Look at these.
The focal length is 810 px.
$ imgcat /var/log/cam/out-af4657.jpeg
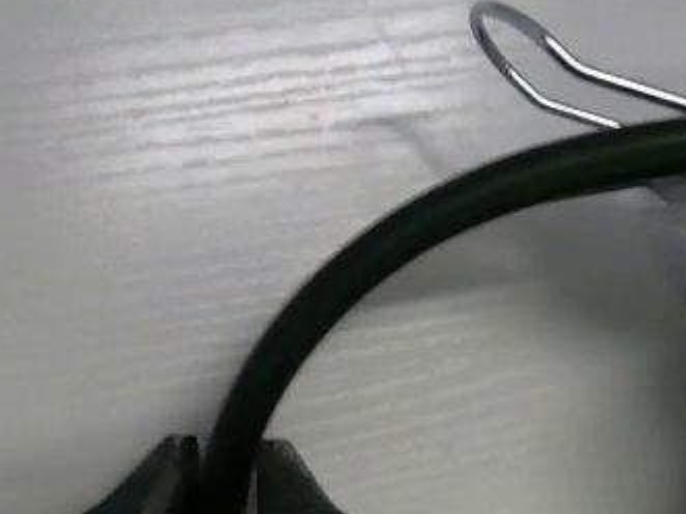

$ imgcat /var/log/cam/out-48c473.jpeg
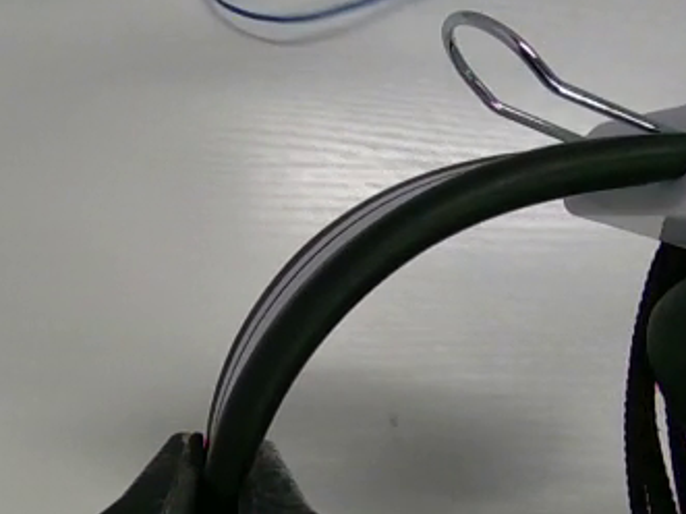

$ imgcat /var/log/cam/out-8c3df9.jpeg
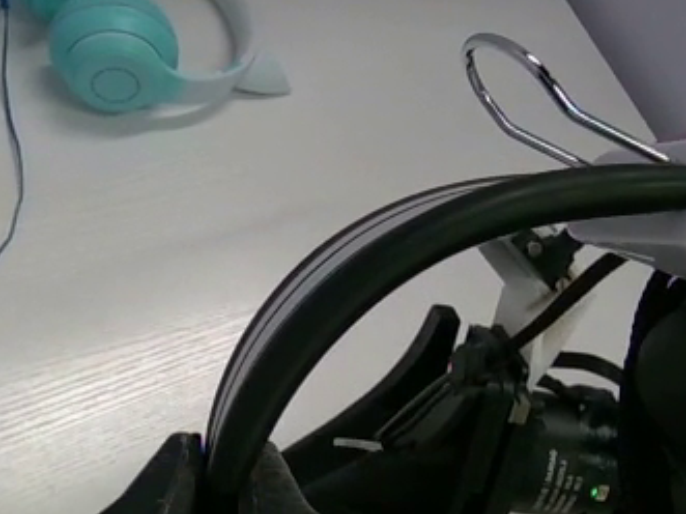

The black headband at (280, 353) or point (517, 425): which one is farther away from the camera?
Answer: point (517, 425)
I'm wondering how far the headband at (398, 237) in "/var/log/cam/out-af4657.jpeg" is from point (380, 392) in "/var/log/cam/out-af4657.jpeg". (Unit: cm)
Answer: 4.3
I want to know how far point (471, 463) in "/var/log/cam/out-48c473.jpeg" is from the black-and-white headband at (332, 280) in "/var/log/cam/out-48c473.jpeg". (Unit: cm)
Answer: 19.5
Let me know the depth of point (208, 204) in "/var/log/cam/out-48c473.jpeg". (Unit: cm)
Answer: 28.5
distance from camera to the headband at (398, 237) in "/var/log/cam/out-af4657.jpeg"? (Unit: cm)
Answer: 11.8
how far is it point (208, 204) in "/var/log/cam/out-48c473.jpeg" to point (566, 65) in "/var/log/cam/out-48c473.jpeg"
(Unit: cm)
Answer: 14.2
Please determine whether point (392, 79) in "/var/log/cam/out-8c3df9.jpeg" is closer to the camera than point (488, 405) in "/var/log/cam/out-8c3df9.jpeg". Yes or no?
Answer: No.
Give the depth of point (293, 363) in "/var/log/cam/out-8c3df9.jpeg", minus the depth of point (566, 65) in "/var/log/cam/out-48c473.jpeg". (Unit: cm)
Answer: -20.6
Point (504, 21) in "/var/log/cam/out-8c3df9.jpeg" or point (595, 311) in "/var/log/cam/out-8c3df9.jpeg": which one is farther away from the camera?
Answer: point (504, 21) in "/var/log/cam/out-8c3df9.jpeg"
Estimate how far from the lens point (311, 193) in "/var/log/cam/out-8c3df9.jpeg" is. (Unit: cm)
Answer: 63.5
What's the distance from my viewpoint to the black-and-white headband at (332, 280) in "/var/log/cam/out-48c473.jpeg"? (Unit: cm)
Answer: 11.3
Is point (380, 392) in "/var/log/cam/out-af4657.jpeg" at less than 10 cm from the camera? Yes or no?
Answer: No.
